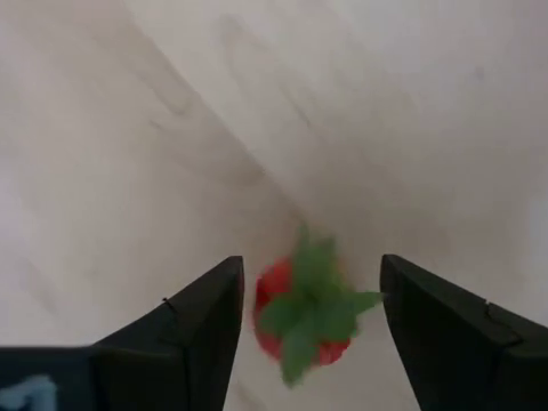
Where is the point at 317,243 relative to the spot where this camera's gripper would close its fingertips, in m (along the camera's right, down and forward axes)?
(0.004, -0.006, 0.013)

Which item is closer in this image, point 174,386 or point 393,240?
point 174,386

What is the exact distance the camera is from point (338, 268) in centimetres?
12.2

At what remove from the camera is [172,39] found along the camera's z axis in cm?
11.6

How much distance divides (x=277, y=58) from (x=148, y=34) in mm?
43

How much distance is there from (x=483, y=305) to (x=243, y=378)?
0.10m

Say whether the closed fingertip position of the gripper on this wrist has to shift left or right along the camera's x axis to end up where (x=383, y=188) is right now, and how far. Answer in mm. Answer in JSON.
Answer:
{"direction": "right", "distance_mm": 23}

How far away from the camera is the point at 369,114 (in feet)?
0.37

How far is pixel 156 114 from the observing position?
122 millimetres

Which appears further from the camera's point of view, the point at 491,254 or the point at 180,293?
the point at 491,254

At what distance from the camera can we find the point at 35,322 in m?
0.15

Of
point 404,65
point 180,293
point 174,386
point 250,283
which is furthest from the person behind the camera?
point 250,283

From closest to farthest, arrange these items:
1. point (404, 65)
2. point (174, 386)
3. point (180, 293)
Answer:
1. point (174, 386)
2. point (180, 293)
3. point (404, 65)

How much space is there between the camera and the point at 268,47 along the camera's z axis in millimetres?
112

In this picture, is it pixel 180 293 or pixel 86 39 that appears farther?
pixel 86 39

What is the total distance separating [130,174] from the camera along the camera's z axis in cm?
12.8

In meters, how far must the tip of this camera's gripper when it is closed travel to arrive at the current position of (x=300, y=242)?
0.02

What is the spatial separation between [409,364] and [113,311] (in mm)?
108

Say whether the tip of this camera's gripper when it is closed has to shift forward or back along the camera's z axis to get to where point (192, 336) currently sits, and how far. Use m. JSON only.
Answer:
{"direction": "back", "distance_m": 0.048}

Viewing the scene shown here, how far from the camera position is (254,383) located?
13.7cm

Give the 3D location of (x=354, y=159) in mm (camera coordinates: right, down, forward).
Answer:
(25, -14, 115)

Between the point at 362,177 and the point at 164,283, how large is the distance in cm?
7.9

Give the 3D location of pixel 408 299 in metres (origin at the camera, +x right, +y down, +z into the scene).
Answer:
(0.032, 0.022, 0.086)

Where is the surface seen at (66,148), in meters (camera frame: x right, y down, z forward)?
(-0.073, -0.020, 0.129)

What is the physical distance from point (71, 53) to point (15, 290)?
0.09 metres

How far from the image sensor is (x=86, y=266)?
13.8 centimetres

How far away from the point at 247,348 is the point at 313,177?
2.65 inches
